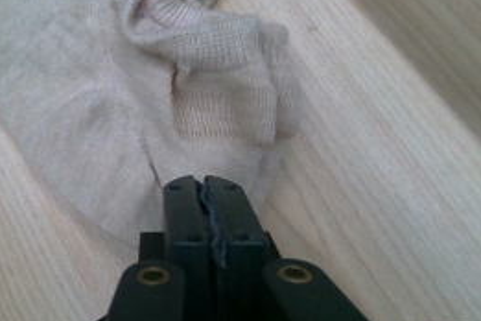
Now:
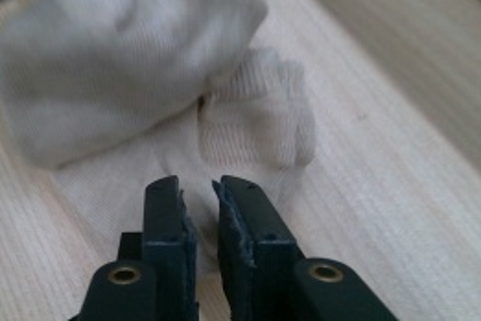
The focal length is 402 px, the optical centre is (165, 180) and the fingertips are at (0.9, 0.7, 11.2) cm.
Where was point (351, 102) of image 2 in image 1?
[302, 14]
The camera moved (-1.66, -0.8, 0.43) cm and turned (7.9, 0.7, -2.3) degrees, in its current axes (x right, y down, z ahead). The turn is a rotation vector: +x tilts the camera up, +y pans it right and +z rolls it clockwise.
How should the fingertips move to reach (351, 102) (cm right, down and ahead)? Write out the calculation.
Match in image 1: (302, 14)
Lens distortion: small
Without the rotation = (302, 14) rotated by (-7.9, -0.7, 2.3) degrees = (296, 81)
Disparity in x = 296 − 351 = -55 px
Pixels from centre = 296 − 165 = 131 px
Depth = (focal length × move right − pixels from centre × move ahead) / disparity = (402 × (-1.66) − 131 × 0.43) / (-55) = (-667.32 − 56.33) / (-55) = -723.65 / (-55) = 13.2 cm
Right of the camera = (x − centre x) × depth / focal length = (351 − 165) × 13.2 / 402 = 6.1 cm
Down from the camera = (y − centre y) × depth / focal length = (102 − 180) × 13.2 / 402 = -2.6 cm
Offset = (right, down, depth) − fingertips = (6.1, -2.6, 13.2) − (0.9, 0.7, 11.2) = (5.2, -3.3, 2.0) cm
Is that point where the fingertips would close? no
